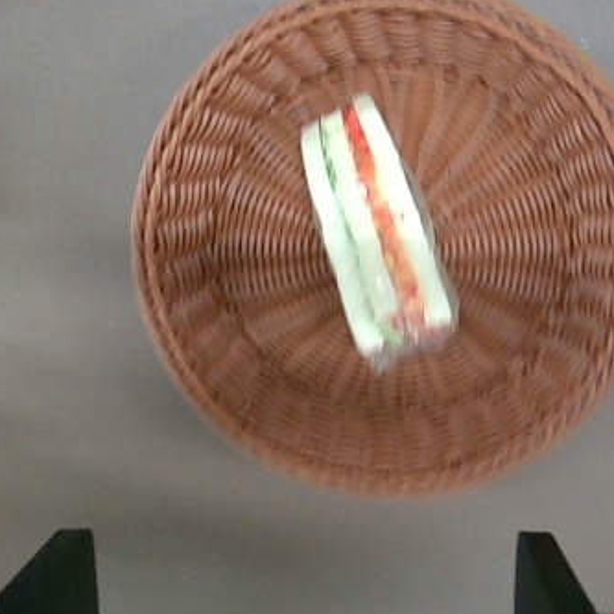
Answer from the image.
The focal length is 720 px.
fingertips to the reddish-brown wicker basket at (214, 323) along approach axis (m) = 0.29
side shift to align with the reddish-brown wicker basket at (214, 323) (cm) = left by 8
